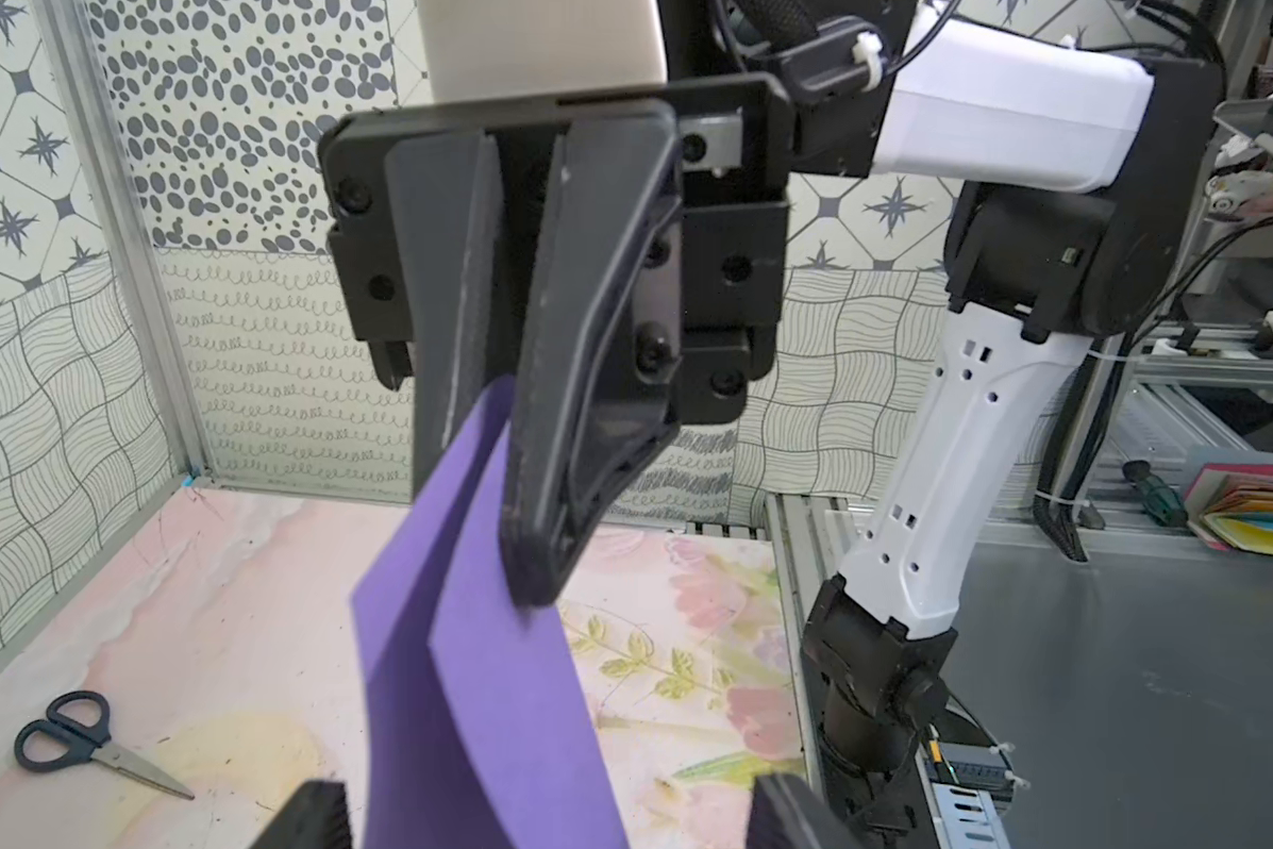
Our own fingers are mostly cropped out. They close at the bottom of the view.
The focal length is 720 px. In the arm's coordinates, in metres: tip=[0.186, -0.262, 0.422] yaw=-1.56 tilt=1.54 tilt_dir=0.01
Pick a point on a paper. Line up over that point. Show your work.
Paper: at (480, 652)
Going straight down, the gripper lands at: (549, 826)
Offset right in the image ≈ -0.005 m
Offset up in the image ≈ 0.001 m
Image right, in the arm's axes = (cos(yaw), sin(yaw)) = (cos(-1.56), sin(-1.56)) = (0.011, -1.000)
Image up, in the arm's axes = (-sin(yaw), cos(yaw)) = (1.000, 0.011)
Move = offset right × image right + offset up × image up = -0.005 × (0.011, -1.000) + 0.001 × (1.000, 0.011) = (0.001, 0.005) m
Goal = tip + move = (0.186, -0.262) + (0.001, 0.005) = (0.187, -0.257) m
Length of the move = √(0.001² + 0.005²) = 0.005 m
Lined up before moving (within 0.02 m)? 0.005 < 0.02, so yes
